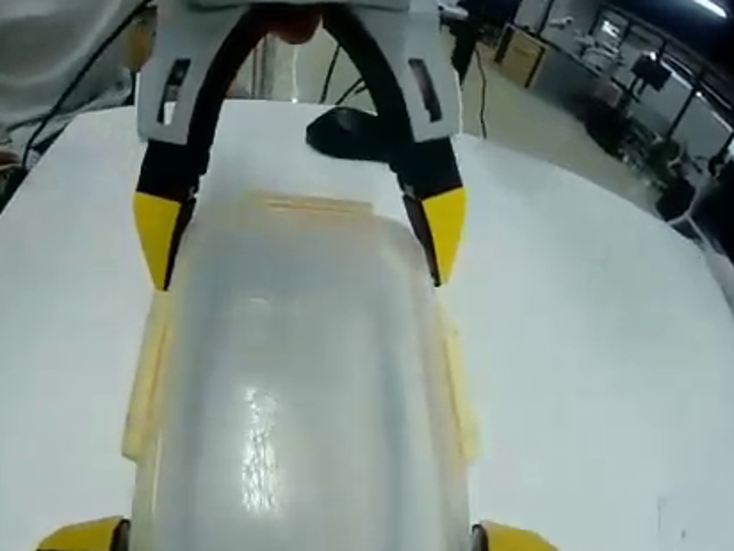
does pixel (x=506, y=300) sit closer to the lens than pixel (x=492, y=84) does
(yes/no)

Yes

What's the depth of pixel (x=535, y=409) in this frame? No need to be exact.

22 cm

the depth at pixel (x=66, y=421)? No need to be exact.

14 cm

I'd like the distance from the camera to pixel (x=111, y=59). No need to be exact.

55 cm

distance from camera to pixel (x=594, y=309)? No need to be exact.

31 cm

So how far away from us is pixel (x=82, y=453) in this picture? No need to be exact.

13 cm

